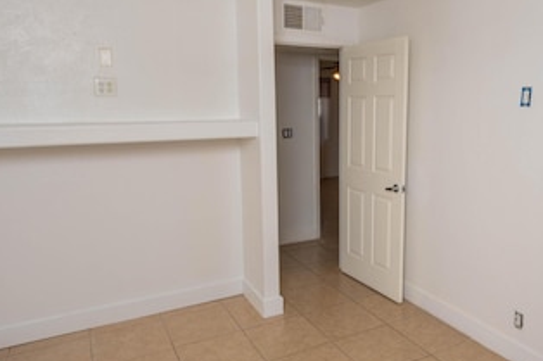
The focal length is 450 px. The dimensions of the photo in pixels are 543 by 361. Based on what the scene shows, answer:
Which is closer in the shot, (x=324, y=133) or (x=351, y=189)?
(x=351, y=189)

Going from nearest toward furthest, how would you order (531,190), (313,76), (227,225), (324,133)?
1. (531,190)
2. (227,225)
3. (313,76)
4. (324,133)

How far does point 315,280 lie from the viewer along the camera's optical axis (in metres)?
3.97

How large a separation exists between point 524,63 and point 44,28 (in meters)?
2.90

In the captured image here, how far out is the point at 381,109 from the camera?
338 centimetres

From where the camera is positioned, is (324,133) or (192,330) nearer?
(192,330)

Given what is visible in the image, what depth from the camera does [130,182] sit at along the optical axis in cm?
336

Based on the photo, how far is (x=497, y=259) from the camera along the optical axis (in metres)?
2.60

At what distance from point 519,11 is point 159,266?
2.96m

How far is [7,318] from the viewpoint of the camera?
3.18 metres

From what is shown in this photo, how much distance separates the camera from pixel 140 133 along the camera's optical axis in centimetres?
304

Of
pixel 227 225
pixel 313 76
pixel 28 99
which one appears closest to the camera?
pixel 28 99

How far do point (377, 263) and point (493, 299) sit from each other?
1085 millimetres

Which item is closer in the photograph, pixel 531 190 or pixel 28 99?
pixel 531 190

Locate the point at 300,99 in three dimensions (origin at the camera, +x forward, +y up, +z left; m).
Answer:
(4.85, 0.88, -0.35)

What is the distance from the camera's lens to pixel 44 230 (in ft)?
10.5

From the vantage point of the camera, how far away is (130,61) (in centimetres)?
324

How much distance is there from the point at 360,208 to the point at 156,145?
1.69 metres

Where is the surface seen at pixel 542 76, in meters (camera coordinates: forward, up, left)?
(2.21, 0.56, -1.47)

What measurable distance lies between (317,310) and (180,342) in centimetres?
99

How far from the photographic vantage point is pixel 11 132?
2.76 meters

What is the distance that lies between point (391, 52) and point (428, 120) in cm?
57

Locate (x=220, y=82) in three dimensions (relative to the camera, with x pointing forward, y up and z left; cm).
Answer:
(348, 75, 35)
